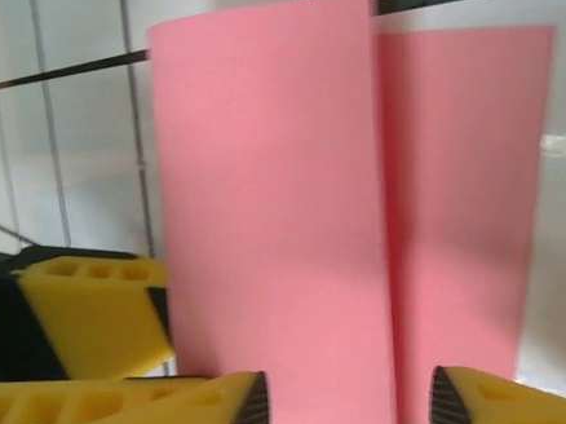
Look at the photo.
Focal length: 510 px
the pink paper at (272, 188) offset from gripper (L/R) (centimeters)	left: 1.9
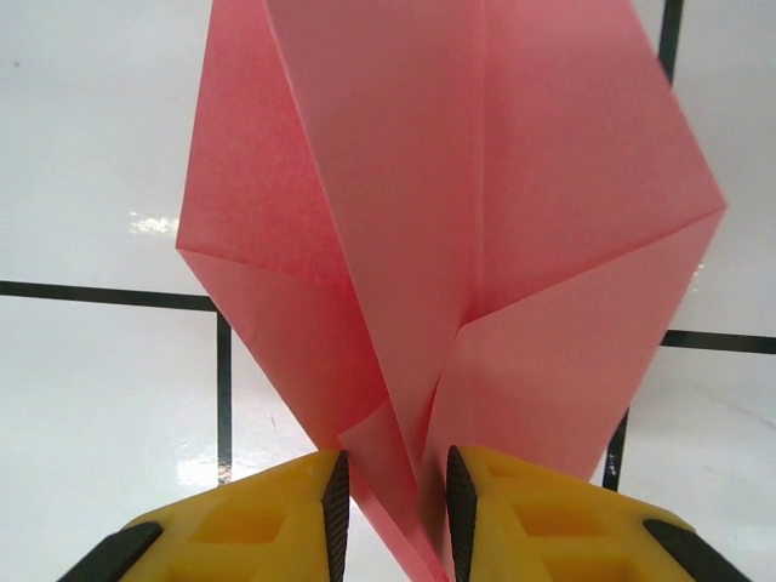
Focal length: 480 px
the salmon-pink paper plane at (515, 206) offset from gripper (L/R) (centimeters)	right: 2.5
